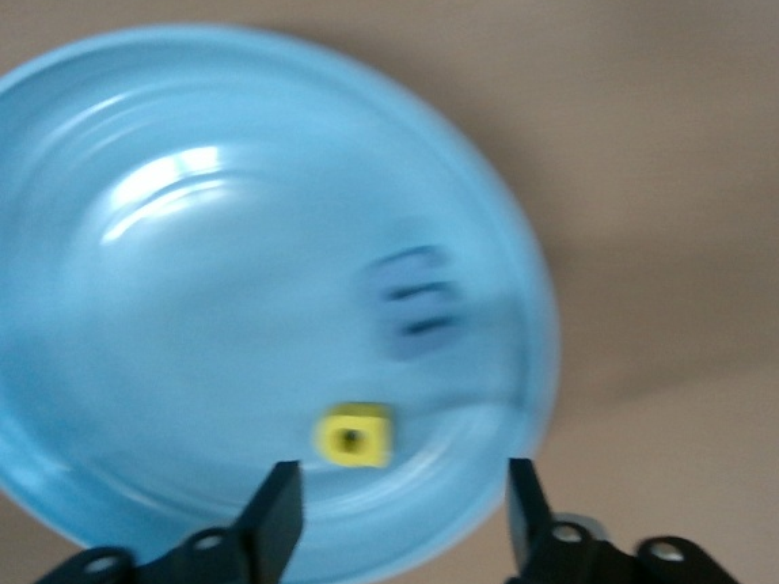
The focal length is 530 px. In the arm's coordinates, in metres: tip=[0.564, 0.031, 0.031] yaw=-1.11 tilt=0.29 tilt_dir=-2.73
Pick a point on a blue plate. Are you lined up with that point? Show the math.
Blue plate: at (163, 292)
Going straight down, the gripper lands at: (411, 420)
Gap right in the image ≈ -0.082 m
Gap up in the image ≈ 0.052 m
Image right, in the arm's axes = (cos(yaw), sin(yaw)) = (cos(-1.11), sin(-1.11)) = (0.445, -0.896)
Image up, in the arm's axes = (-sin(yaw), cos(yaw)) = (0.896, 0.445)
Move = gap right × image right + gap up × image up = -0.082 × (0.445, -0.896) + 0.052 × (0.896, 0.445) = (0.010, 0.097) m
Target = tip + move = (0.564, 0.031) + (0.010, 0.097) = (0.574, 0.128) m
Length of the move = √(0.010² + 0.097²) = 0.098 m
Lined up (within 0.02 m)? 0.098 ≥ 0.02, so no
